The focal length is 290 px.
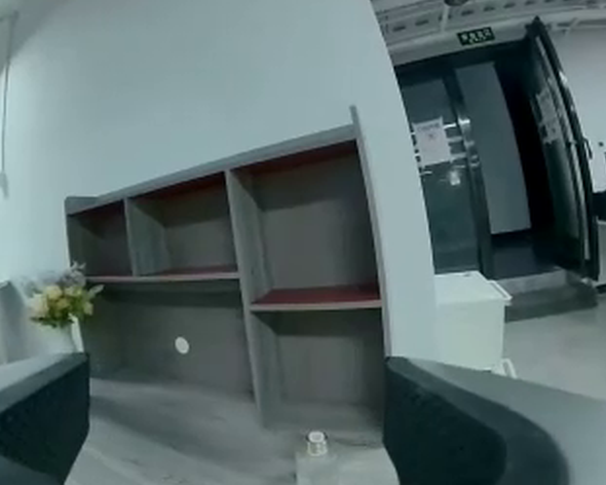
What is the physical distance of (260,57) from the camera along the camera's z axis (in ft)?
2.035

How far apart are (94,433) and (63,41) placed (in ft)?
4.962

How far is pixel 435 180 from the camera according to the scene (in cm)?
293.2

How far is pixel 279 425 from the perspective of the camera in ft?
1.884

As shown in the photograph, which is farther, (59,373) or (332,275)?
(332,275)

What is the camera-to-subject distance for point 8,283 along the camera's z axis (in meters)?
1.115

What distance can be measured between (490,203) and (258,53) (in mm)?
3005

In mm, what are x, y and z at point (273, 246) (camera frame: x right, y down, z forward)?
(-64, 9, 653)

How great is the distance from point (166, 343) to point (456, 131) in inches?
124.25

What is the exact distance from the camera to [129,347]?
32.71 inches

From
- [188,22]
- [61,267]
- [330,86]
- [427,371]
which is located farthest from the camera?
[61,267]

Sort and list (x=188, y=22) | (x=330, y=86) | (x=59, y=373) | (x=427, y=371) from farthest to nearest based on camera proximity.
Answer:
(x=188, y=22) > (x=330, y=86) > (x=427, y=371) > (x=59, y=373)

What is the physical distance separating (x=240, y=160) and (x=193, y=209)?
0.252m

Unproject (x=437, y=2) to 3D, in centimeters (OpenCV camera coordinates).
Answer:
(115.6, -180.5, 186.8)

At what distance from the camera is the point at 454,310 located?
0.935 m

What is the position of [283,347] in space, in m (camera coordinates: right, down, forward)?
(-0.039, 0.243, 0.667)

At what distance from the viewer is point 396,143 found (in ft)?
1.861

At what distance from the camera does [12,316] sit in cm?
112.9

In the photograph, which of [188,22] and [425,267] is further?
[188,22]

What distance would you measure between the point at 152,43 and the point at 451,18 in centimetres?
266.5

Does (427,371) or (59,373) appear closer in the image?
(59,373)

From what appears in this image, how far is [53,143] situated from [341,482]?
143.1cm

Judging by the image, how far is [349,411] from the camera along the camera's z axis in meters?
0.607
